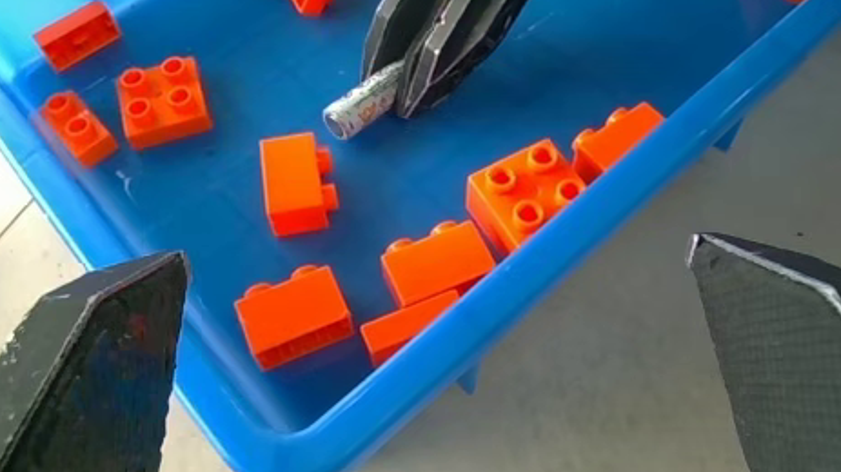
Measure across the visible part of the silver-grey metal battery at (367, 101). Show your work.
Real size ≈ 3.0 cm
Endpoints: (328, 130), (399, 79)
Size in pixels = √((399 − 328)² + (130 − 79)²) = 87 px
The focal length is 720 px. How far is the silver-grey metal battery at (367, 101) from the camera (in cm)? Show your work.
Distance from the camera = focal length × real size ÷ size in pixels = 720 × 3.0 ÷ 87 = 24.8 cm
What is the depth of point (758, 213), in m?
0.216
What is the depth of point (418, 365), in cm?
15.7
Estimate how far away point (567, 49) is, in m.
0.250
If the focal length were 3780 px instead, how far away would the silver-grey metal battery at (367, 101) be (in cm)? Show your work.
Distance from the camera = focal length × real size ÷ size in pixels = 3780 × 3.0 ÷ 87 = 130.3 cm
